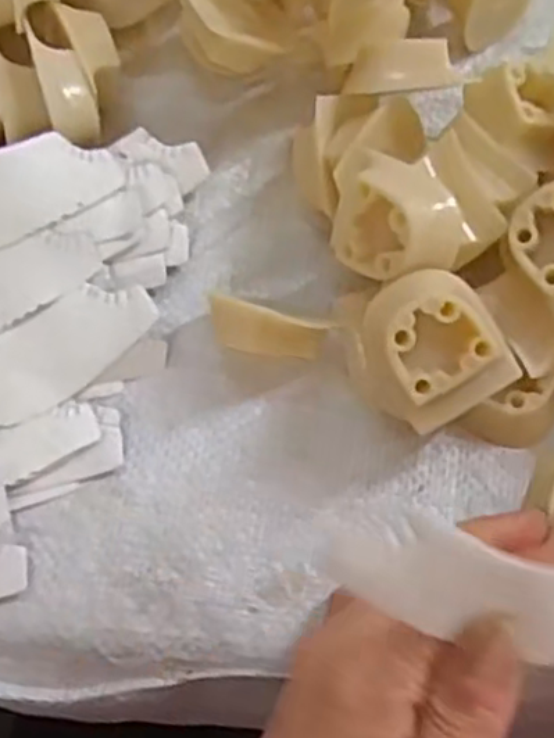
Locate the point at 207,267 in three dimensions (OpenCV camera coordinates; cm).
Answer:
(-2.6, -3.8, 33.6)

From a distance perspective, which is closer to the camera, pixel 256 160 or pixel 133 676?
pixel 133 676

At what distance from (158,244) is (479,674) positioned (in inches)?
7.48

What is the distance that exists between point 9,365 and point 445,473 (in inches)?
6.11

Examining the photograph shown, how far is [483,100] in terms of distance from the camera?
31.1 centimetres

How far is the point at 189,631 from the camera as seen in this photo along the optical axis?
0.287m

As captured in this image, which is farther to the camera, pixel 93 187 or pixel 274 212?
pixel 274 212

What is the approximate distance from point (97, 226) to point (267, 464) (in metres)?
0.101

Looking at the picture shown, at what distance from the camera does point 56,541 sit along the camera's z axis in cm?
29.8

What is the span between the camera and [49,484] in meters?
0.298

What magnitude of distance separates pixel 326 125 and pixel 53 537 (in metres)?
0.171

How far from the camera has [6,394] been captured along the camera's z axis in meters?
0.305

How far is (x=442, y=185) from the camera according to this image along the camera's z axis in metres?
0.290

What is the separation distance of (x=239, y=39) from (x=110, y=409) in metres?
0.136

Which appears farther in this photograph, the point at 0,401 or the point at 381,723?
the point at 0,401

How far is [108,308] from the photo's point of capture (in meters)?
0.308

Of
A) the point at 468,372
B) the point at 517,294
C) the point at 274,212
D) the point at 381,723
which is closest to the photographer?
the point at 381,723

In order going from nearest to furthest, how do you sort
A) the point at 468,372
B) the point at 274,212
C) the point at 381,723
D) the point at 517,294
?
the point at 381,723 → the point at 468,372 → the point at 517,294 → the point at 274,212

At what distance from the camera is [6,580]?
28.8cm

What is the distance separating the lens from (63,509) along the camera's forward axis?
0.300m

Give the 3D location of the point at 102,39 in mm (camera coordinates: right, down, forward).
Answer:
(-65, -122, 332)

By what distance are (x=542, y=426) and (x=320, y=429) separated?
3.07 inches

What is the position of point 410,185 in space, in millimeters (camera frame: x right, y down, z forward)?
(43, -59, 287)
